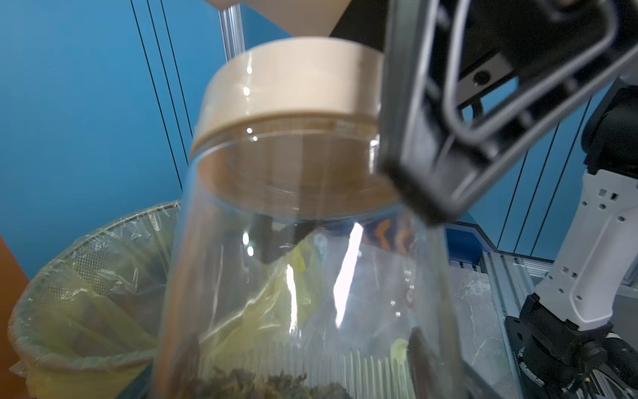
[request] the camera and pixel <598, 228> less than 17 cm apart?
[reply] nope
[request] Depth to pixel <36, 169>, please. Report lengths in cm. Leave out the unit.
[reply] 39.2
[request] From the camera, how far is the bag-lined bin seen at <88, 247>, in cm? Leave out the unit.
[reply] 31.1
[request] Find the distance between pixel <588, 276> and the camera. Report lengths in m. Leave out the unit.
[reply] 0.324
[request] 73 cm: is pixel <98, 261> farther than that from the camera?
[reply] nope
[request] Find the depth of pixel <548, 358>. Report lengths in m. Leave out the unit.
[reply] 0.392
